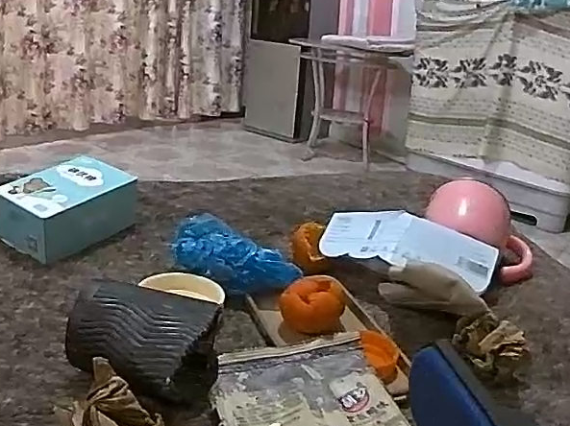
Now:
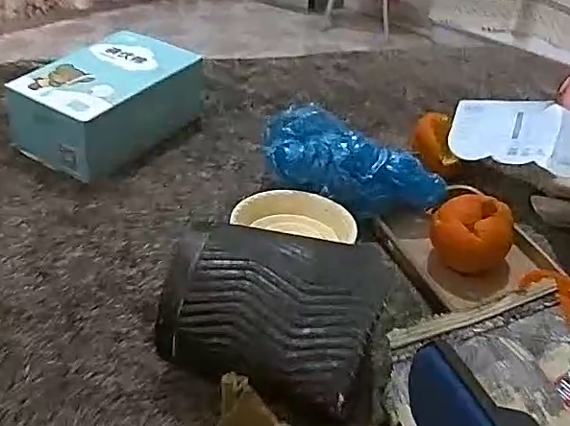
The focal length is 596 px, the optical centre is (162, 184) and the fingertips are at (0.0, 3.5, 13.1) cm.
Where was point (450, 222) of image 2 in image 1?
[291, 294]
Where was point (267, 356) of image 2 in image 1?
[125, 353]
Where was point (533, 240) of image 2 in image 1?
[370, 313]
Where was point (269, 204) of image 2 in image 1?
[165, 280]
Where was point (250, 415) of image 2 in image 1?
[105, 378]
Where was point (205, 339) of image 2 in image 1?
[91, 343]
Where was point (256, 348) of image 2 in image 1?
[119, 348]
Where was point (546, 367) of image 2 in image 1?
[335, 385]
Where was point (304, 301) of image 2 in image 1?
[152, 323]
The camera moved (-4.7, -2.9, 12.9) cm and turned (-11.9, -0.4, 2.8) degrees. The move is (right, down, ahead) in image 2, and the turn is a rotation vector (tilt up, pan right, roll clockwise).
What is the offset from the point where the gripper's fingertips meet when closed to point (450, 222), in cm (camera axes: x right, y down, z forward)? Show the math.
Same point in image 1: (291, 294)
Lens distortion: too large to triangulate
Depth ≈ 25.5 cm
Right of the camera ≈ 13.4 cm
Down from the camera ≈ 1.8 cm
Offset = (right, down, depth) − fingertips = (13.4, 1.8, 25.5) − (0.0, 3.5, 13.1) = (13.4, -1.7, 12.4) cm
Would closing now pinch that exact spot? no
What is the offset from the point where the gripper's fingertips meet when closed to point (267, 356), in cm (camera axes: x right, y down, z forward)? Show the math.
Same point in image 1: (125, 353)
Lens distortion: small
Corrected for the turn = (125, 353) rotated by (11.9, 0.4, -2.8) degrees = (135, 226)
Shift in x = 135 − 267 = -132 px
Pixels from centre = 135 − 162 = -27 px
Depth = (focal length × move right − pixels from centre × move ahead) ÷ shift = (596 × (-4.7) − (-27) × 12.9) ÷ (-132) = (-2801.2 − (-348.3)) ÷ (-132) = -2452.9 ÷ (-132) = 18.6 cm
Right of the camera ≈ 3.4 cm
Down from the camera ≈ 5.6 cm
Offset = (right, down, depth) − fingertips = (3.4, 5.6, 18.6) − (0.0, 3.5, 13.1) = (3.4, 2.1, 5.5) cm
Would closing now pinch that exact spot? no
